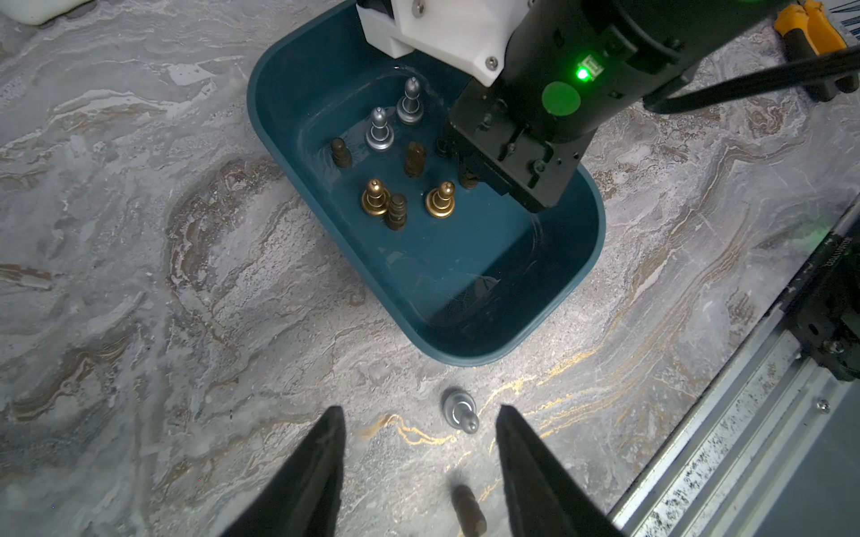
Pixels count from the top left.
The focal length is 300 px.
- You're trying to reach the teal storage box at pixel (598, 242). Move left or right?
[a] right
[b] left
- a
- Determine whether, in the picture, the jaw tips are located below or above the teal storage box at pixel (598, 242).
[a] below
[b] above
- a
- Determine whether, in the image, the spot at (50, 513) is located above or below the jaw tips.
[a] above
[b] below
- b
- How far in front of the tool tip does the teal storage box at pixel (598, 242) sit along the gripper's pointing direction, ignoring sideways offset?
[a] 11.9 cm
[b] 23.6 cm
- a
